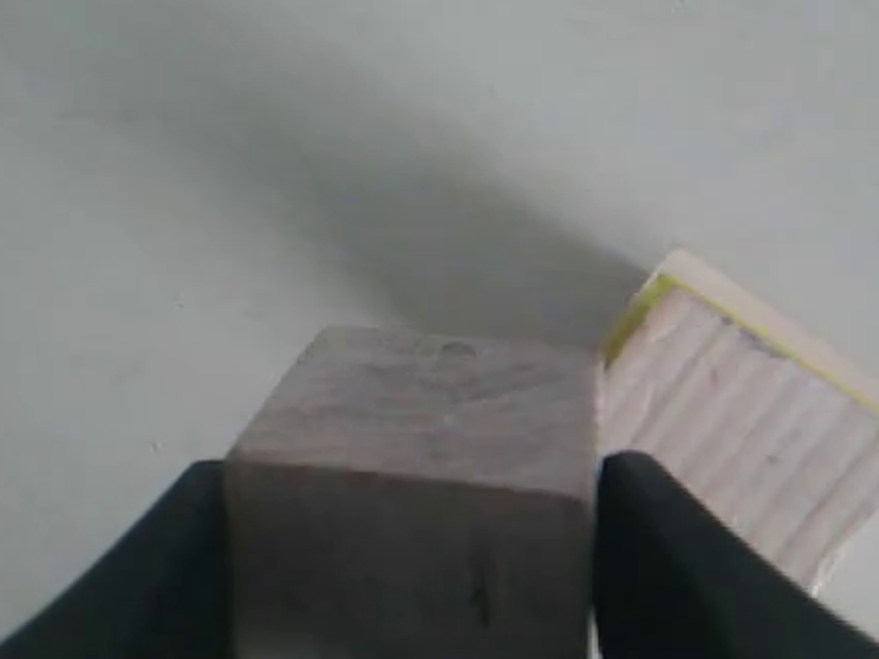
* **fingertips to the small cube at (412, 558):** 0.020 meters
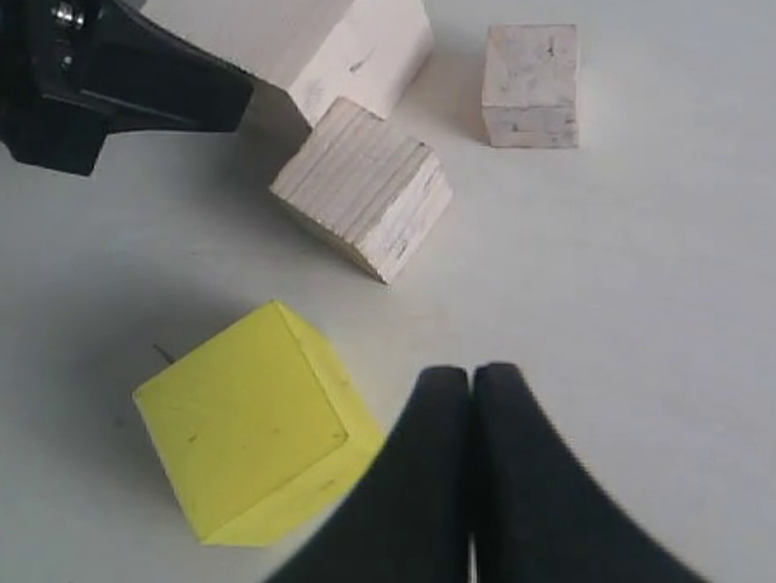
* **fingertips to the large cube:** 0.251 meters
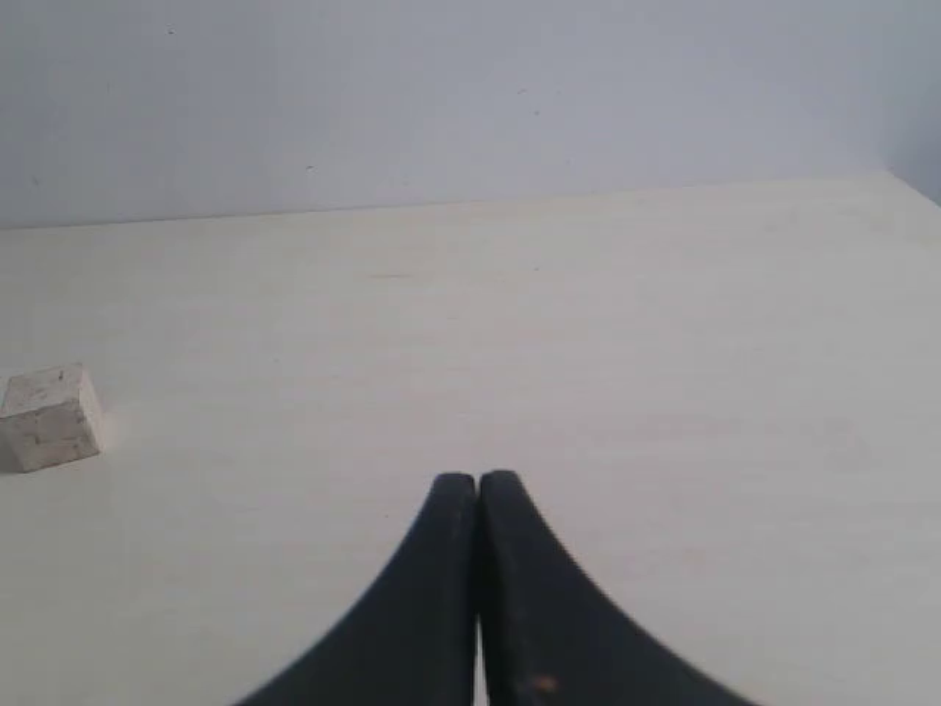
* **fingertips to the small cube:** 0.349 meters
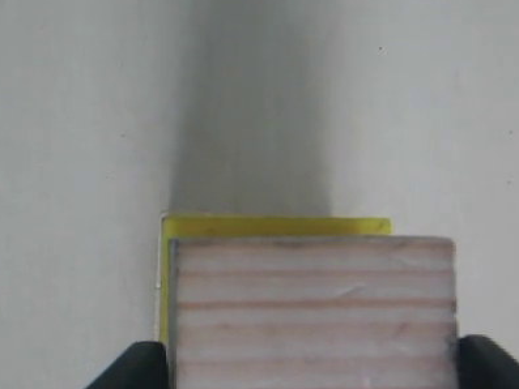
* **fingertips to the medium cube:** 0.014 meters
